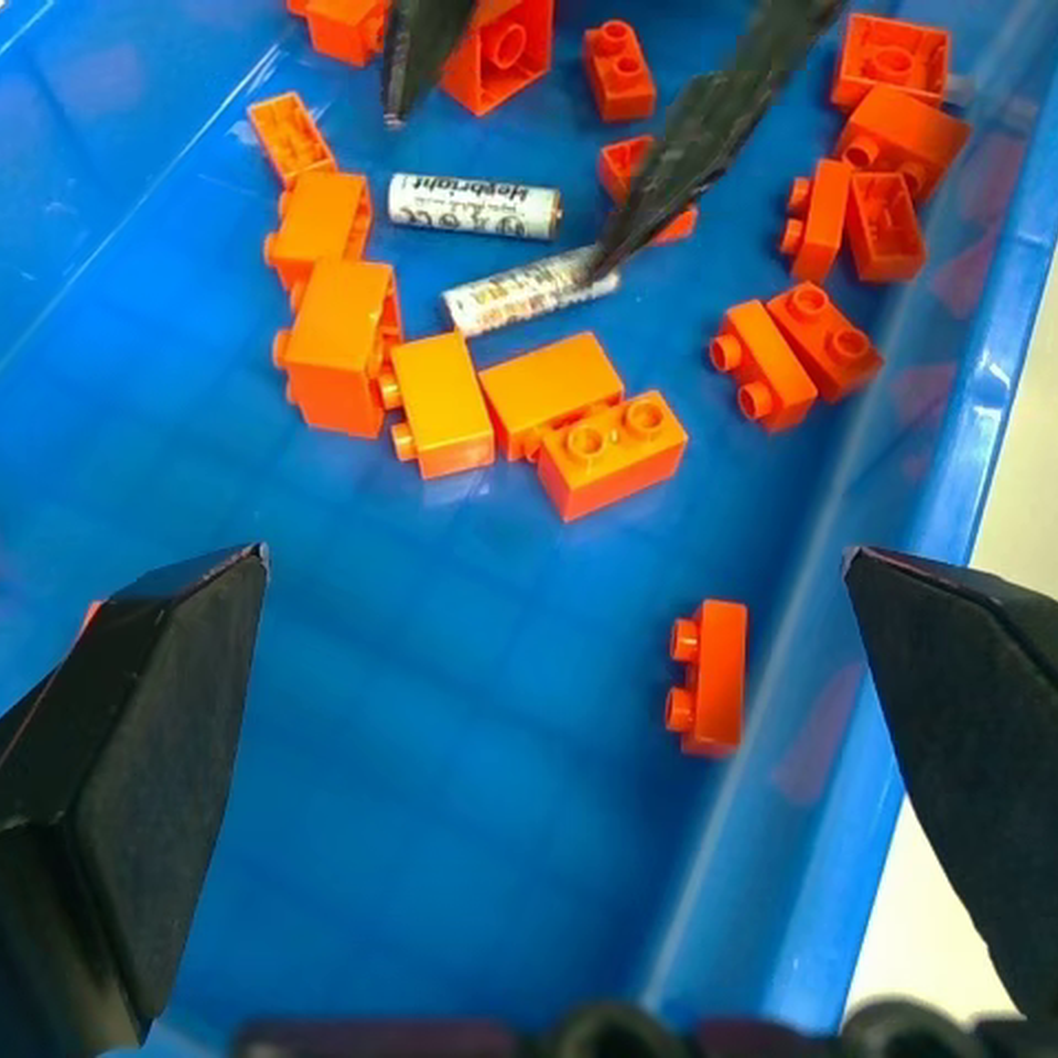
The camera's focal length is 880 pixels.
1. How wide is the orange block located at (613,452) from the gripper's point of view?
2.1 cm
2. How far off is the orange block located at (613,452) from whoever took this picture?
19.4 cm
3. What's the camera's distance to the battery located at (481,208)?
23.1 cm
4. Next: overall length of the orange block located at (613,452).
3.3 cm
